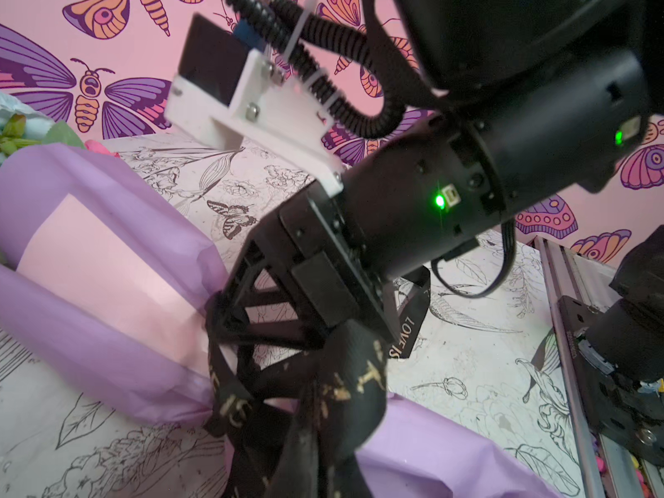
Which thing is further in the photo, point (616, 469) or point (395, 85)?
point (616, 469)

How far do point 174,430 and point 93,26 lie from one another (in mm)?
565

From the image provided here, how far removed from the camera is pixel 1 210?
0.526 feet

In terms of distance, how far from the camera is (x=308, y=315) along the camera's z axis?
12.2 centimetres

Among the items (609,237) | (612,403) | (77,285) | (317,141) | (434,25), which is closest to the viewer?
(434,25)

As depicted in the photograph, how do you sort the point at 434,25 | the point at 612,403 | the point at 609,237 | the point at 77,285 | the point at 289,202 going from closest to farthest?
the point at 434,25 < the point at 289,202 < the point at 77,285 < the point at 612,403 < the point at 609,237

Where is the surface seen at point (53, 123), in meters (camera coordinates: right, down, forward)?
(-0.267, -0.112, 0.251)

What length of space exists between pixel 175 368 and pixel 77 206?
11.1cm

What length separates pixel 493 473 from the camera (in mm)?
154

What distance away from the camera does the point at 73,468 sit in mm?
149

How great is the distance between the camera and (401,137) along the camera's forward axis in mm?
125

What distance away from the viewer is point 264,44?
119 millimetres

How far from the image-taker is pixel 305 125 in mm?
131

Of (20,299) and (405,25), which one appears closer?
(405,25)

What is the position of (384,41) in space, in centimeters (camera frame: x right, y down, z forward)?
(1.9, -7.1, 10.3)

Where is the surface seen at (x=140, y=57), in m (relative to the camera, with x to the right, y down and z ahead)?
(-0.349, -0.326, 0.484)

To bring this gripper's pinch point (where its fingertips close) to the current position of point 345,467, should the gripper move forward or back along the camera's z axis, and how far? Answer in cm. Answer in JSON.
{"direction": "back", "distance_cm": 3.3}

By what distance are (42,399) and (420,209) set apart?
0.247 metres

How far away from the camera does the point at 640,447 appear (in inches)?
9.86

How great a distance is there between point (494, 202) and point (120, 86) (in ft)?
2.054

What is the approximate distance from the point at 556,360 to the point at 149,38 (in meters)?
0.764

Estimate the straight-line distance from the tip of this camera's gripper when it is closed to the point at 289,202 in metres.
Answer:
0.067

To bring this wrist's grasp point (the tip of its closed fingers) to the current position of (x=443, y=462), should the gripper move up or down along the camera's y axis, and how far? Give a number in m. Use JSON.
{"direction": "down", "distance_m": 0.055}

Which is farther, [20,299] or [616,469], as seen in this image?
[616,469]

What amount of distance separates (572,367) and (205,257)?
39.0 cm

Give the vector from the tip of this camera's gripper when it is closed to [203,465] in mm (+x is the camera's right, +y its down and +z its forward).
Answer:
(-71, 73, 72)

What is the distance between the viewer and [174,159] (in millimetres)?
461
